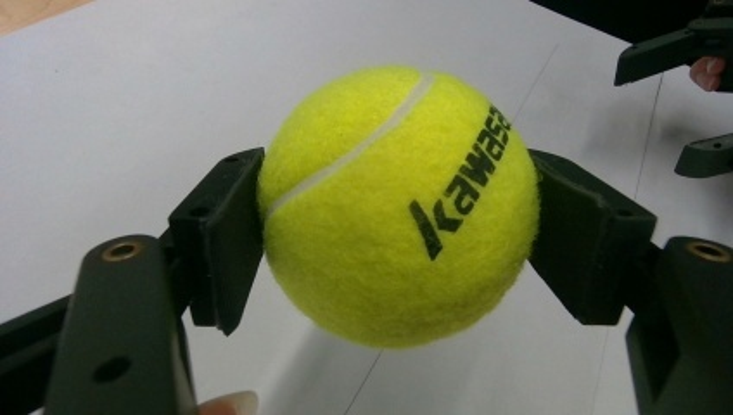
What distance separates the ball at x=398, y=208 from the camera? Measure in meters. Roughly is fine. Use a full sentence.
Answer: The depth of the ball at x=398, y=208 is 0.07 meters.
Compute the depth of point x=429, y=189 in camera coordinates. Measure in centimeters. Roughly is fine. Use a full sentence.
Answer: Point x=429, y=189 is at a depth of 7 centimeters.
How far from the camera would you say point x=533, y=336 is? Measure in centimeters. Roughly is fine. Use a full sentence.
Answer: Point x=533, y=336 lies at roughly 18 centimeters from the camera.
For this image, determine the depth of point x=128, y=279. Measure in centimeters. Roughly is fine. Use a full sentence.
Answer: Point x=128, y=279 has a depth from the camera of 7 centimeters.
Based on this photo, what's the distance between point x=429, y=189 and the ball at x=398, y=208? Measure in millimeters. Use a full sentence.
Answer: Measured in 3D, the distance from point x=429, y=189 to the ball at x=398, y=208 is 7 millimeters.
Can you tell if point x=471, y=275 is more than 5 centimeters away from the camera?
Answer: Yep
